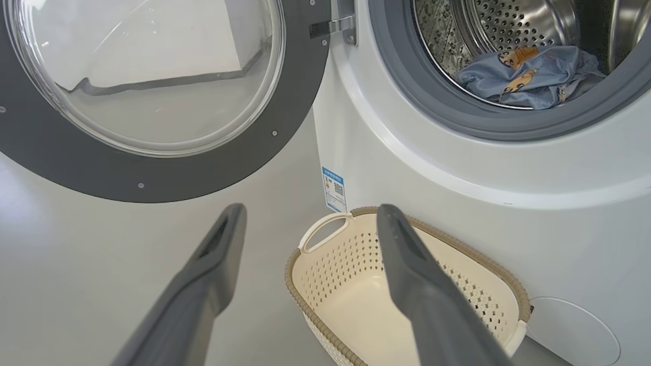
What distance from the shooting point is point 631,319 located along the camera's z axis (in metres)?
0.353

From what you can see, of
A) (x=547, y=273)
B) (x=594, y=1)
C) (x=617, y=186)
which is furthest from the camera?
(x=594, y=1)

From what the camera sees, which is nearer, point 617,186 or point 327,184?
point 617,186

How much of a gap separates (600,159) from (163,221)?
799 millimetres

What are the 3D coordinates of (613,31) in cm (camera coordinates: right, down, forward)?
(44.4, -23.2, 50.8)

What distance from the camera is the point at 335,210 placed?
2.355 ft

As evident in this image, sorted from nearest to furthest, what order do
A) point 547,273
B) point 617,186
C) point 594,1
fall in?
1. point 617,186
2. point 547,273
3. point 594,1

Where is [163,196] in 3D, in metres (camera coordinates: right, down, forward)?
(-0.221, 0.019, 0.437)

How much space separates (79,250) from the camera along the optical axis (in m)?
0.714

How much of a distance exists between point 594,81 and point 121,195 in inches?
23.62

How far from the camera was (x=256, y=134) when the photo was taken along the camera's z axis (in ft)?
1.487

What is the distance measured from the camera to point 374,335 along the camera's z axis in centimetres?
52.3

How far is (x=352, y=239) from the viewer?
554mm

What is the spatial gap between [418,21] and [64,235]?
898mm

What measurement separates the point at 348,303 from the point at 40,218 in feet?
2.745

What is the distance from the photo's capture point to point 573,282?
382mm

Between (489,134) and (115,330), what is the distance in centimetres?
65.3

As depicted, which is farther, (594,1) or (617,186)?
(594,1)

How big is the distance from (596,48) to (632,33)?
51 mm

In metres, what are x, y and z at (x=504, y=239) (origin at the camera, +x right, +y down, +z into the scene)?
(0.219, 0.068, 0.425)

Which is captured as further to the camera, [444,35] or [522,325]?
[444,35]

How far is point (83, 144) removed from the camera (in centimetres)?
35.6

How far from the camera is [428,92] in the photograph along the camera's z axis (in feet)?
1.403
